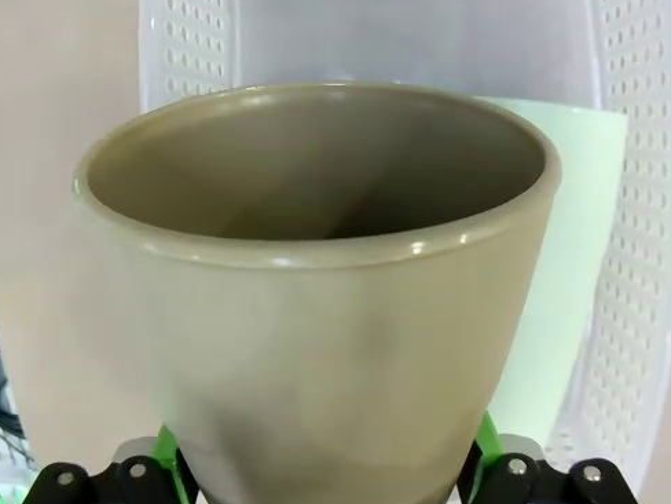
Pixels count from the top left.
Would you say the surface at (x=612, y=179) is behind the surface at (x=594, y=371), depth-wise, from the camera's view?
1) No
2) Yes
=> 1
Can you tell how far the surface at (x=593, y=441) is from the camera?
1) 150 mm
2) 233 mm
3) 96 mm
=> 2
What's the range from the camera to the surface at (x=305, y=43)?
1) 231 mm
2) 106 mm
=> 1
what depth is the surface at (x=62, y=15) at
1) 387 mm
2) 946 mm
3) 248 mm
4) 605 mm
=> 3
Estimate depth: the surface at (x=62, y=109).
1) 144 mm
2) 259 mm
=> 2
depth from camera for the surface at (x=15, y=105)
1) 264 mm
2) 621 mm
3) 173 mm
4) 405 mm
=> 1
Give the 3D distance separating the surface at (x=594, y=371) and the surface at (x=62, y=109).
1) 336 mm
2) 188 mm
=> 1
